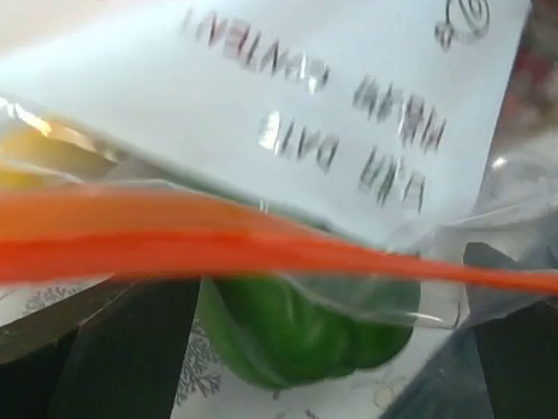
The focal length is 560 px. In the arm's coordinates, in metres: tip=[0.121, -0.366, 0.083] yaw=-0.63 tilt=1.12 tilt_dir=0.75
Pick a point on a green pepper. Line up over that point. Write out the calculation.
Green pepper: pixel (272, 337)
Where the gripper would land: (275, 268)
Offset right in the picture ≈ -0.015 m
Offset up in the picture ≈ -0.021 m
Picture right, in the arm's axes = (cos(yaw), sin(yaw)) = (cos(-0.63), sin(-0.63)) = (0.808, -0.589)
Picture up, in the arm's axes = (-sin(yaw), cos(yaw)) = (0.589, 0.808)
Move = offset right × picture right + offset up × picture up = -0.015 × (0.808, -0.589) + (-0.021) × (0.589, 0.808) = (-0.024, -0.008) m
New position = tip + move = (0.121, -0.366) + (-0.024, -0.008) = (0.097, -0.374) m
Distance to move = √((-0.024)² + (-0.008)²) = 0.025 m
Lined up before moving (within 0.02 m)? 0.025 ≥ 0.02, so no
